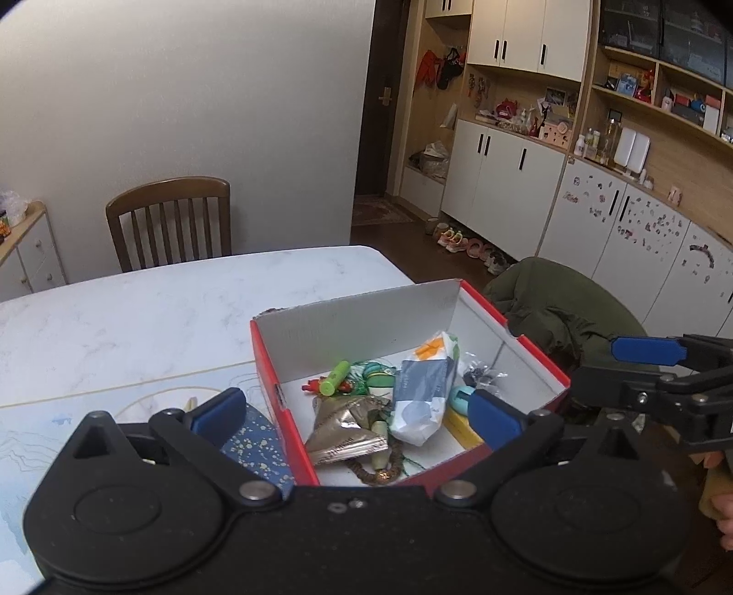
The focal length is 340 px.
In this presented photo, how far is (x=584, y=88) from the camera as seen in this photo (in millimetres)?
1289

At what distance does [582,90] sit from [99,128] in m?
2.280

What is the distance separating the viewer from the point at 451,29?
7.310 feet

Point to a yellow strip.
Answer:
(463, 428)

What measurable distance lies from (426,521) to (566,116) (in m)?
2.531

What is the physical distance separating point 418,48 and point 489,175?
142.1 cm

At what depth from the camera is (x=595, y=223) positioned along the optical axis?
1.504 meters

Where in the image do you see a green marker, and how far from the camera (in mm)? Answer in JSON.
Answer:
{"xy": [335, 378], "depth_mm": 377}

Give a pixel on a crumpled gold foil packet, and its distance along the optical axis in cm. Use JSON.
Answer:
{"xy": [348, 428], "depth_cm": 31.3}

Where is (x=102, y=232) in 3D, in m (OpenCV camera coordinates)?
(-0.979, -0.302, 0.998)

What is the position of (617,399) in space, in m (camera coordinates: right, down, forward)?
(0.121, 0.041, 0.123)

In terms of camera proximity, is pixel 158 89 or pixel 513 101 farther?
pixel 513 101

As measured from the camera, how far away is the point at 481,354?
0.436m

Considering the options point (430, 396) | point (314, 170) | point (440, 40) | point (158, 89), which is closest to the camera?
point (430, 396)

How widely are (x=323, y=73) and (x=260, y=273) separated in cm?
93.6

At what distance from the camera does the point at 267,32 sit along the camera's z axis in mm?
865

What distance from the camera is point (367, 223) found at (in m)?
2.745

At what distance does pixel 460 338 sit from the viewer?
474 mm

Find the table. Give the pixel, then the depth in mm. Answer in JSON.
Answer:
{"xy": [151, 316], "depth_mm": 479}

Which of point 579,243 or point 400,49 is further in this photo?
point 400,49

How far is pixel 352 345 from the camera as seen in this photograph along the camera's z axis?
42.8cm
